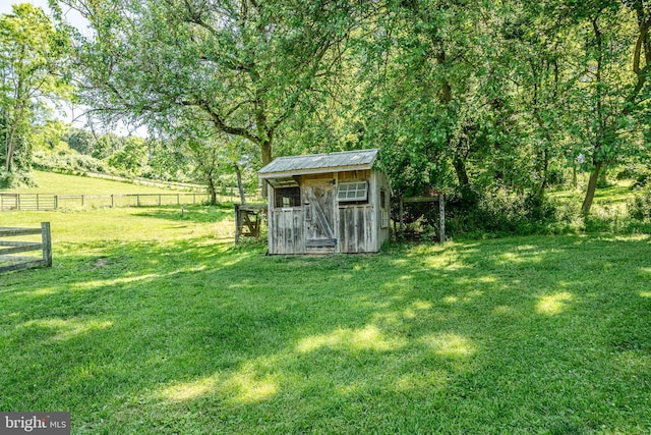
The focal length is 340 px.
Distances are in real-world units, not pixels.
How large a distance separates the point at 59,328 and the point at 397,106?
286 inches

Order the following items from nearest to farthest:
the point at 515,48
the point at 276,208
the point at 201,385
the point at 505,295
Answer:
the point at 201,385 < the point at 505,295 < the point at 515,48 < the point at 276,208

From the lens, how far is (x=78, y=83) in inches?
429

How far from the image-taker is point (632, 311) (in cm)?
407

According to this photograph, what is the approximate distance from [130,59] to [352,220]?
8343mm

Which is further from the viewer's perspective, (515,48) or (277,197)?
(277,197)

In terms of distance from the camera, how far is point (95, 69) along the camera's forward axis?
10.4 metres

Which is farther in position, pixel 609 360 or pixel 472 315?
pixel 472 315

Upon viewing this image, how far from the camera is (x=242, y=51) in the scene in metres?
8.52

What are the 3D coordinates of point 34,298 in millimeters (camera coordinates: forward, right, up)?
(5742, -4933, -1377)

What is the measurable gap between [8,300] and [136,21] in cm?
910

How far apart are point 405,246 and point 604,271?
518cm

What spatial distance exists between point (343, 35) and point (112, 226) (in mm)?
16187

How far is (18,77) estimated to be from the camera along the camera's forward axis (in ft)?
83.0

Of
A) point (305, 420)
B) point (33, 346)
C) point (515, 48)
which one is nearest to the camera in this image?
point (305, 420)

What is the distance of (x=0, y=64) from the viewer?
2434cm

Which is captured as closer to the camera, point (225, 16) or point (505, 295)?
point (505, 295)

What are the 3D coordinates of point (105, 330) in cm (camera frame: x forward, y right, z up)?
(442, -287, -147)

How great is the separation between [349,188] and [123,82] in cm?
763

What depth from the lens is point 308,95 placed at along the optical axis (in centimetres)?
689

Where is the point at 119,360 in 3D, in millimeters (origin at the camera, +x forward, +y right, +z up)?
(3596, -2183, -1509)

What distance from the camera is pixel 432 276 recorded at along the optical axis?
258 inches

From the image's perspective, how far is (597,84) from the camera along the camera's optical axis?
7094mm
